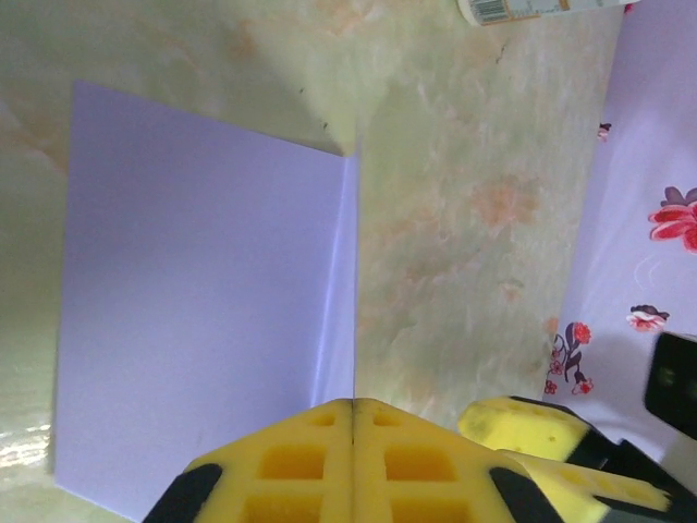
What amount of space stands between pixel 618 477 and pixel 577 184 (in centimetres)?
43.5

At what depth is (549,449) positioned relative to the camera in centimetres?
21.3

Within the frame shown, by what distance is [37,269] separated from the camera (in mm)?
99

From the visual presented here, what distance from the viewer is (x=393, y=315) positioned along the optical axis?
230 millimetres

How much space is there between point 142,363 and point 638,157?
67.2cm

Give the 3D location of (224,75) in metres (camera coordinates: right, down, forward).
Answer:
(-0.037, -0.055, 0.127)

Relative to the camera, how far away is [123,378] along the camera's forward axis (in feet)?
0.392

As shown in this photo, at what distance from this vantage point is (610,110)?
606 mm

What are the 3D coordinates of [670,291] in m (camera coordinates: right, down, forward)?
(0.423, 0.040, 0.556)

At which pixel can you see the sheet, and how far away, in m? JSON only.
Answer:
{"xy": [207, 305], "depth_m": 0.137}

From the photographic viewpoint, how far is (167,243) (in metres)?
0.123

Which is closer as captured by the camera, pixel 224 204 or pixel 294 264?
pixel 224 204

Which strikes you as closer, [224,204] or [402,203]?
[224,204]

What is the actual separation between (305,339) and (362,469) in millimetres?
116

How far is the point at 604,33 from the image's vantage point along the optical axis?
0.501 meters

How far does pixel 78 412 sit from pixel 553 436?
0.206m

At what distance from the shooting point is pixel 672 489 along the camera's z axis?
172mm

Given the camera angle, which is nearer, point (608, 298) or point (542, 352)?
point (542, 352)
